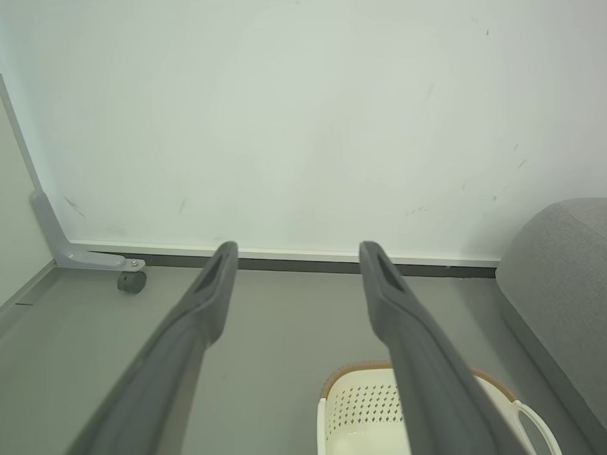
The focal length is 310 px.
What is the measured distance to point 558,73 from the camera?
1.998 feet

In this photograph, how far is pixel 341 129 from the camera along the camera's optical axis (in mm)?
654

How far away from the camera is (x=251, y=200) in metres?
0.726

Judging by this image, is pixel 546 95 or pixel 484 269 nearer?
pixel 546 95

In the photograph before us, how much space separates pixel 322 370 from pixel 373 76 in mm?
591

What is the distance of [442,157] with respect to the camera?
691 millimetres

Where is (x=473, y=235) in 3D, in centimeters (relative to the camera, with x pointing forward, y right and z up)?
(79.6, 44.7, -2.0)

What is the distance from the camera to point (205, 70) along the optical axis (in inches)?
23.14

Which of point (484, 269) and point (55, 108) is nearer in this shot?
point (55, 108)

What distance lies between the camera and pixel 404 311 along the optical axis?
0.285 ft

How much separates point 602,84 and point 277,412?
0.924 meters

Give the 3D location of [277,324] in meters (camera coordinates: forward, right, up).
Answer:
(0.687, -0.056, -0.221)

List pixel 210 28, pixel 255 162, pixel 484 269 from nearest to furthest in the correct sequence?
1. pixel 210 28
2. pixel 255 162
3. pixel 484 269

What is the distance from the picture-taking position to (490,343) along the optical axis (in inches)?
26.91

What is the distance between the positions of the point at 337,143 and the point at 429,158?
211mm

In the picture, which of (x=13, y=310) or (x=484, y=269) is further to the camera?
(x=484, y=269)

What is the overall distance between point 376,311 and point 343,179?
0.631 m

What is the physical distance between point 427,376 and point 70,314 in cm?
81.9

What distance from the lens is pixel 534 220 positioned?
0.629 meters

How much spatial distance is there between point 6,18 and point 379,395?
0.940 m

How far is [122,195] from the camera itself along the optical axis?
0.706 metres

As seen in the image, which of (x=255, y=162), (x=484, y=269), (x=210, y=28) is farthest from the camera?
(x=484, y=269)

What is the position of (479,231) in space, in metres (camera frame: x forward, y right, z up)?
(0.791, 0.458, -0.010)
